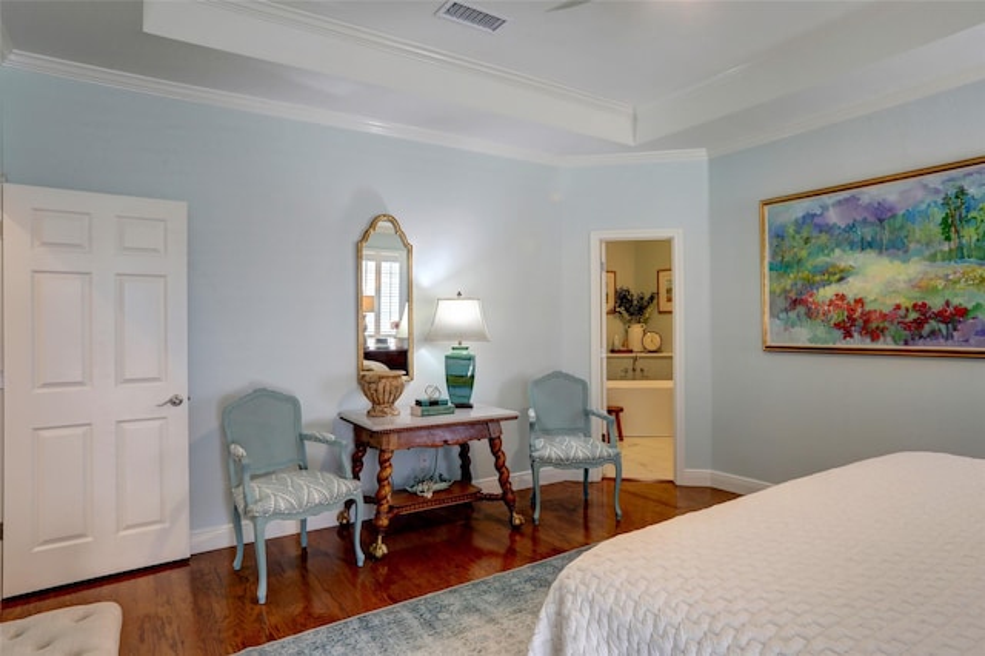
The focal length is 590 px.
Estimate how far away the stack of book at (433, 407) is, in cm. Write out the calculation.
Edges: (411, 408), (455, 408)
Physical size ≈ 27.0 cm
Size in the image = 455 - 411 = 44 px
Distance = focal length × physical size / size in the image = 590 × 27.0 / 44 = 362.0 cm
